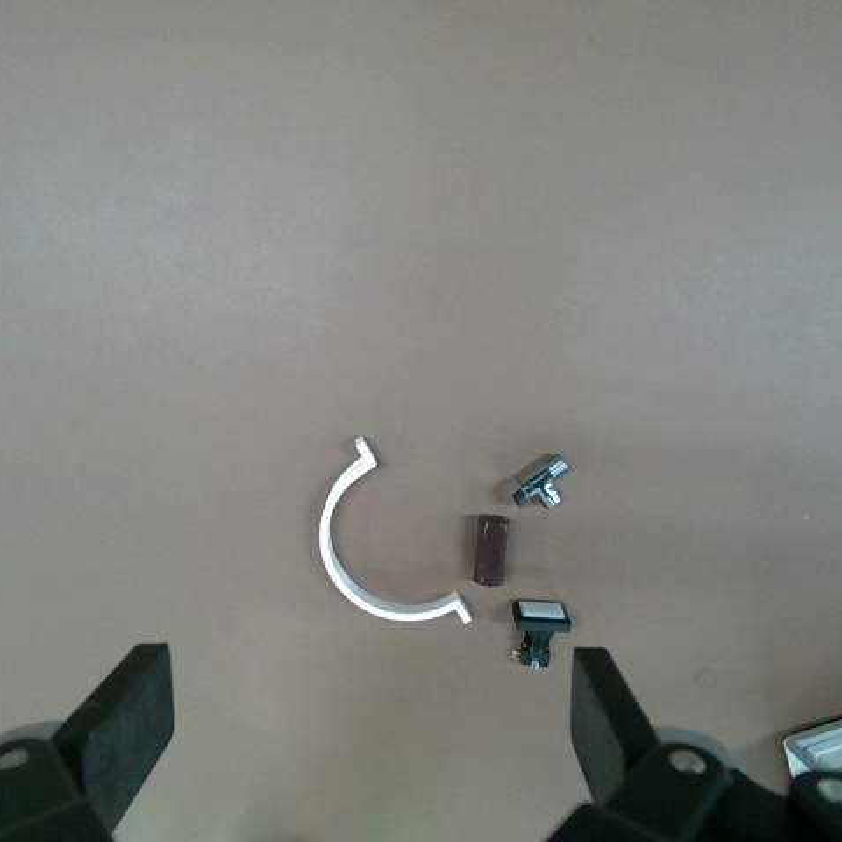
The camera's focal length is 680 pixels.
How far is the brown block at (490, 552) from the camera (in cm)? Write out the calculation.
Real size ≈ 6.6 cm
Opposite edges: (488, 586), (493, 516)
Apparent size = √((493 − 488)² + (586 − 516)²) = 70 px
Depth = focal length × real size / apparent size = 680 × 6.6 / 70 = 64.1 cm
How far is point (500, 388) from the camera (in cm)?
62.5
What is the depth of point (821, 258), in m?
0.62
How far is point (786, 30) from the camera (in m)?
0.59
